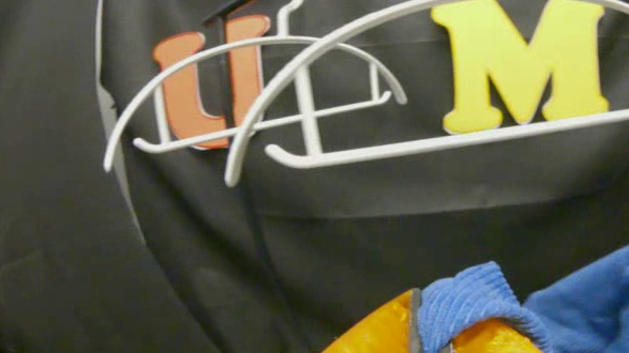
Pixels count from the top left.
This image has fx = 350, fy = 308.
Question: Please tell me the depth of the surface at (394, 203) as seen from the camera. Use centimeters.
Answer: approximately 61 centimeters

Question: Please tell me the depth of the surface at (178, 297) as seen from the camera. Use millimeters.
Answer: approximately 797 millimeters

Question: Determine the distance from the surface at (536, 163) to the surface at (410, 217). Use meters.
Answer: approximately 0.26 meters

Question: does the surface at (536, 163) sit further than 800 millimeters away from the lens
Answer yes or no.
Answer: no

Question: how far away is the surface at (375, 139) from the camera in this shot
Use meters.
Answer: approximately 0.61 meters

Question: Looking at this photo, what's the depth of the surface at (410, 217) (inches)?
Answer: approximately 24 inches

